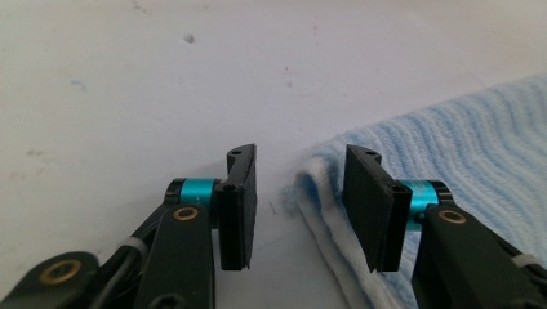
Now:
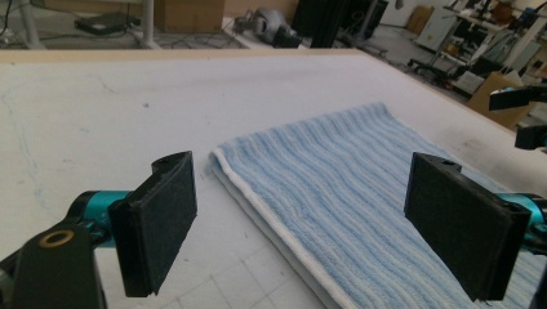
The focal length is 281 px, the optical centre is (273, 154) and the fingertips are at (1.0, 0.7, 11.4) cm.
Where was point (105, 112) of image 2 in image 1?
[120, 48]
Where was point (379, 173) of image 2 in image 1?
out of view
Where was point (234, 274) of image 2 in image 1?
out of view
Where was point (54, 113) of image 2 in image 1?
[35, 46]
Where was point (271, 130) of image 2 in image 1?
[410, 121]
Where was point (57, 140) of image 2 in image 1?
[27, 104]
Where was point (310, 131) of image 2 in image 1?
[474, 127]
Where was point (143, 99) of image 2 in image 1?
[186, 27]
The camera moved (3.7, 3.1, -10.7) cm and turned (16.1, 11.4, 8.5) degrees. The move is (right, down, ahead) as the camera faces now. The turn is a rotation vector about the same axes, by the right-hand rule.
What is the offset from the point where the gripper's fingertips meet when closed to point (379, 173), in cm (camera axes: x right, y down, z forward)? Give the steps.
Match in image 1: out of view, so can't triangulate
Estimated depth: about 27.0 cm
Right of the camera = (x - centre x) * depth / focal length = (379 - 273) * 27.0 / 281 = 10.2 cm
Down from the camera = (y - centre y) * depth / focal length = (173 - 154) * 27.0 / 281 = 1.8 cm
From the fingertips = (right, down, depth) - fingertips = (10.2, 1.8, 27.0) - (1.0, 0.7, 11.4) = (9.2, 1.1, 15.6) cm
Between the fingers? no
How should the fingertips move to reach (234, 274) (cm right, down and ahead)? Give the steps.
Match in image 1: out of view, so can't triangulate
Estimated depth: about 15.5 cm
Right of the camera = (x - centre x) * depth / focal length = (234 - 273) * 15.5 / 281 = -2.2 cm
Down from the camera = (y - centre y) * depth / focal length = (274 - 154) * 15.5 / 281 = 6.6 cm
From the fingertips = (right, down, depth) - fingertips = (-2.2, 6.6, 15.5) - (1.0, 0.7, 11.4) = (-3.2, 5.9, 4.1) cm
Between the fingers? no
